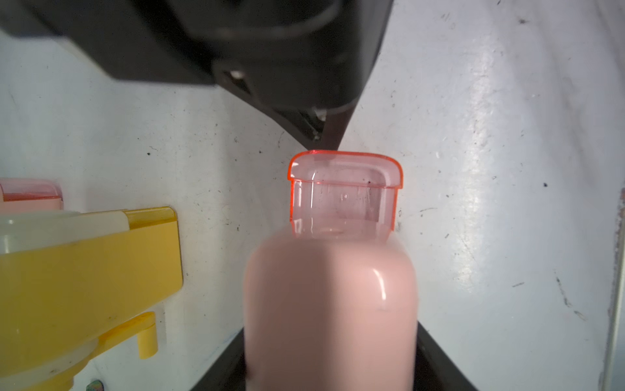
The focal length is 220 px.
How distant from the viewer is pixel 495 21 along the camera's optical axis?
0.376ft

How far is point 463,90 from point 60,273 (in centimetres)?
21.9

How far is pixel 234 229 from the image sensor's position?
15.1 centimetres

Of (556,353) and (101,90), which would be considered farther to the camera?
(101,90)

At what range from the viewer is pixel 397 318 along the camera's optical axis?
0.207 feet

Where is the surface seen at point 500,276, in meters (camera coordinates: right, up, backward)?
(0.100, -0.042, -0.121)

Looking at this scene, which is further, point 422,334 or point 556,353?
point 556,353

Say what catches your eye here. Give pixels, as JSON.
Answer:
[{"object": "pink pencil sharpener", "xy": [329, 305]}, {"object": "clear pink tray", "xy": [343, 199]}]

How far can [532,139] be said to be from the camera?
0.375 ft

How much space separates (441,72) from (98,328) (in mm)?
225

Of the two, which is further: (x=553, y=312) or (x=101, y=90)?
(x=101, y=90)

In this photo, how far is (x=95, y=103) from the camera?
0.551 ft

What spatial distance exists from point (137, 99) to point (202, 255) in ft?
0.386

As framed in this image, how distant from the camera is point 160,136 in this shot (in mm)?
158

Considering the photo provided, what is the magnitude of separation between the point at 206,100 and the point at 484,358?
228 mm

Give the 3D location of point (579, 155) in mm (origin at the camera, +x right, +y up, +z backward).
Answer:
(132, 19, -111)

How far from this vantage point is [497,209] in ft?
0.392

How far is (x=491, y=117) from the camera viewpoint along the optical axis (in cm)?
11.8
